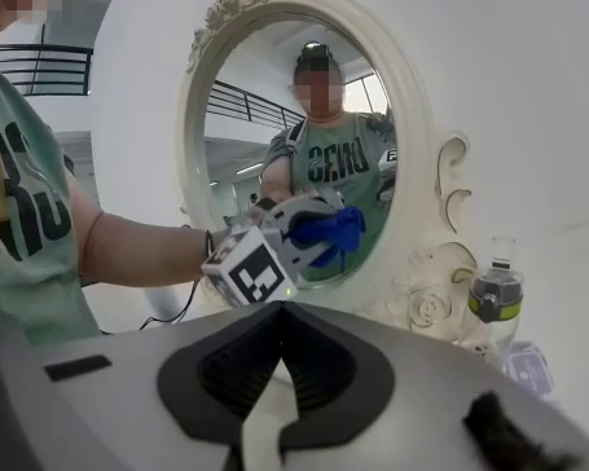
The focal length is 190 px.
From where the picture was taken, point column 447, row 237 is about 8.6 in away.
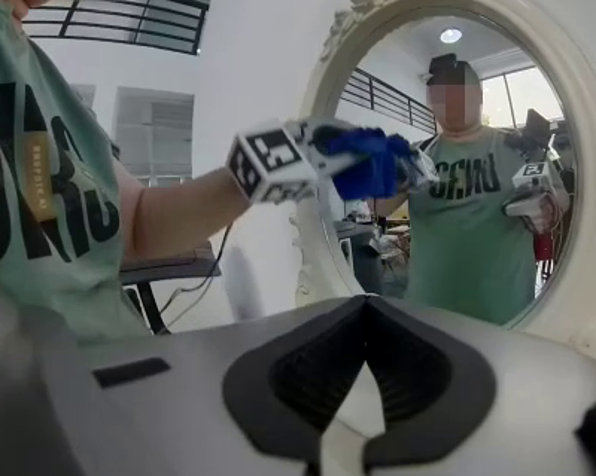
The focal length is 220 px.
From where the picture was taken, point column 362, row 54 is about 12.4 in away.
